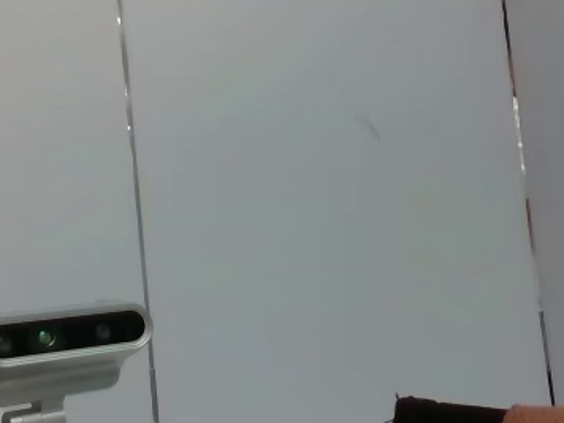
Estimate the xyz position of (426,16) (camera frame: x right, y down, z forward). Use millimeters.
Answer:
(146, -196, 968)

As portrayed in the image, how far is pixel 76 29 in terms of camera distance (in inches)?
33.75

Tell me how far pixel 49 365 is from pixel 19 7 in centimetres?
46.2

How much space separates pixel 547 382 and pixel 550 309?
0.254 ft

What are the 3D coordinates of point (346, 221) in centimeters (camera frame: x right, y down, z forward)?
(6.2, 0.9, 92.3)

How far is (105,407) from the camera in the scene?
83.8 centimetres

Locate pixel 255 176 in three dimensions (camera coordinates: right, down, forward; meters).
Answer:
(-0.024, -0.033, 0.897)

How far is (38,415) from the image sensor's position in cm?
48.2

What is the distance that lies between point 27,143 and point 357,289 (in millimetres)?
331

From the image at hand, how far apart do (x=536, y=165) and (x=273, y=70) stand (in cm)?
28.9

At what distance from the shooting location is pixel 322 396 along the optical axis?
902 mm

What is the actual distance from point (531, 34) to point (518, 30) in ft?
0.068

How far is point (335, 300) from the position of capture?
0.913m

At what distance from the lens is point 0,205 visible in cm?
82.5

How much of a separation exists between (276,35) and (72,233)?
0.267 meters

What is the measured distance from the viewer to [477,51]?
0.984 m

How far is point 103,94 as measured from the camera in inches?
33.83

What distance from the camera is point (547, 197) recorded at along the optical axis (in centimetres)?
96.5
